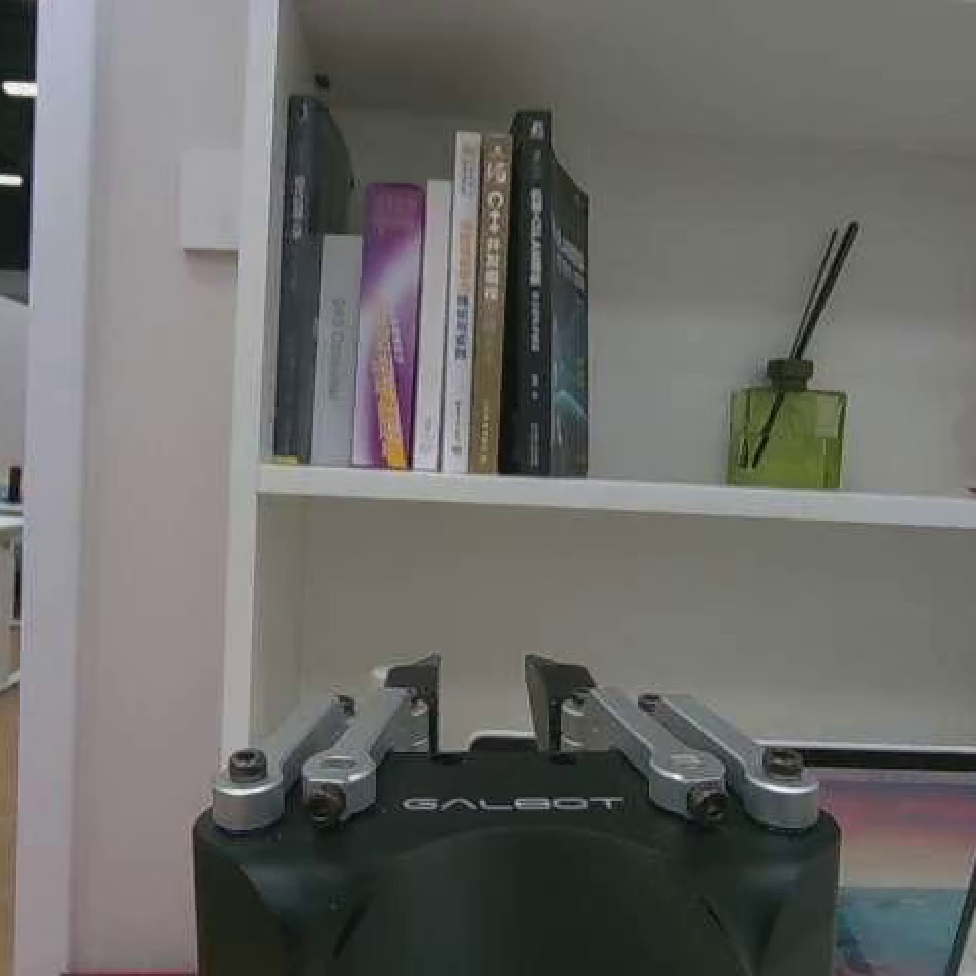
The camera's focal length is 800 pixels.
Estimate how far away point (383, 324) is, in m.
0.571
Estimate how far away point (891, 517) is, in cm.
51.4
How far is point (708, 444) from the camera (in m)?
0.758
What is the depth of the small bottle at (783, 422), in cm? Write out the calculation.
Real size ≈ 9.9 cm
Endpoints: (730, 419), (842, 427)
Size in pixels = √((842 − 730)² + (427 − 419)²) = 112 px
Distance from the camera = focal length × real size ÷ size in pixels = 800 × 9.9 ÷ 112 = 70.7 cm
